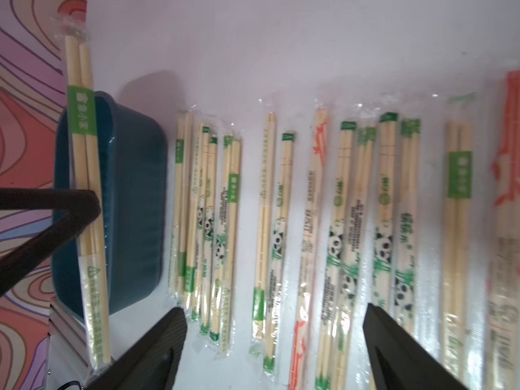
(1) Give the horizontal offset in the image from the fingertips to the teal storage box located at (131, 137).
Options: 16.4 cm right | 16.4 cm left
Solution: 16.4 cm left
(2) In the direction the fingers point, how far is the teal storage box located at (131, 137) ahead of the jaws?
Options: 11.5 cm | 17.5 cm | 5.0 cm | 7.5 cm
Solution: 17.5 cm
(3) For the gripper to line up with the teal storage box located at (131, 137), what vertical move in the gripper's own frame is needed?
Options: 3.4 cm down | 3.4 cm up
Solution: 3.4 cm up
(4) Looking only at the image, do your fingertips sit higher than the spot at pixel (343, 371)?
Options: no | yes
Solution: yes
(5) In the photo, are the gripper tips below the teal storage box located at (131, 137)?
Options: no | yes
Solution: yes
